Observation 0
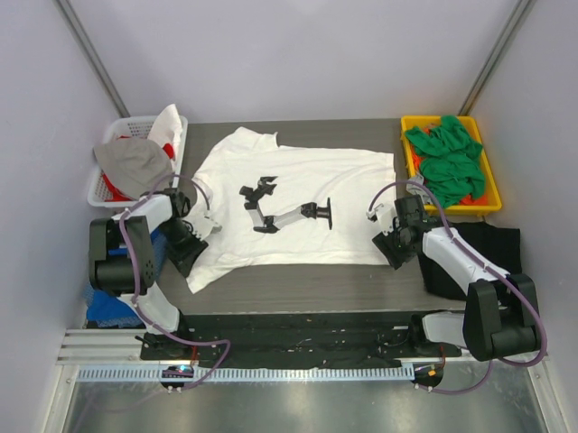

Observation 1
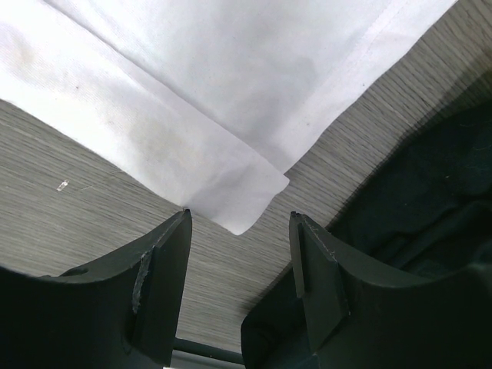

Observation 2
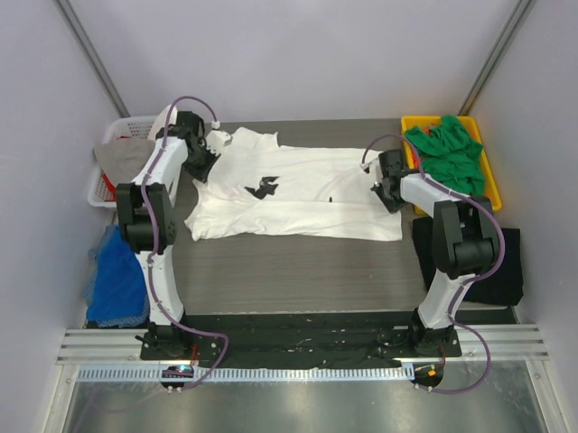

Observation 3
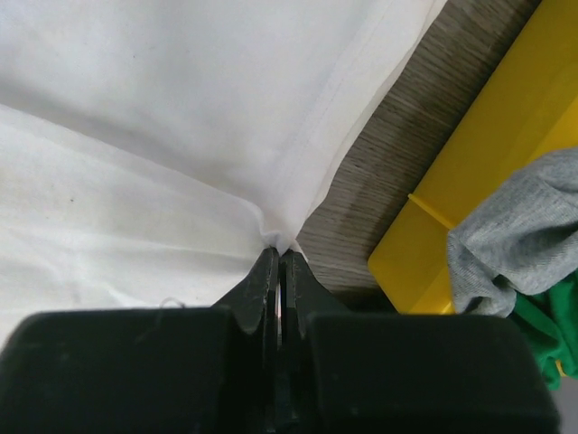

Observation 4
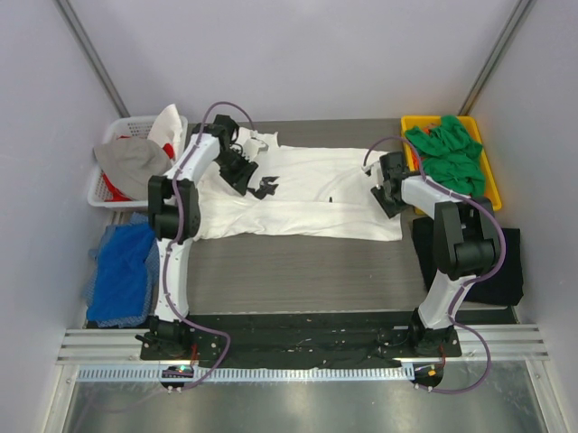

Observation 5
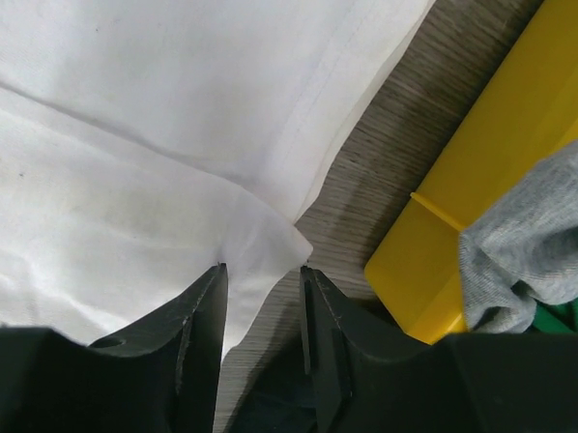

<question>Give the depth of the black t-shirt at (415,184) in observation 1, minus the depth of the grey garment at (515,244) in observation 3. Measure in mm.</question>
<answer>46</answer>
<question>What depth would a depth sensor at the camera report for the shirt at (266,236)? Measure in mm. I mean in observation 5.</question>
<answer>152</answer>
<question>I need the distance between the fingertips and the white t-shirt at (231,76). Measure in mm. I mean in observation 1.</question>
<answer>68</answer>
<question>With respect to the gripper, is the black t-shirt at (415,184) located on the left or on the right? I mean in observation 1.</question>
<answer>right</answer>
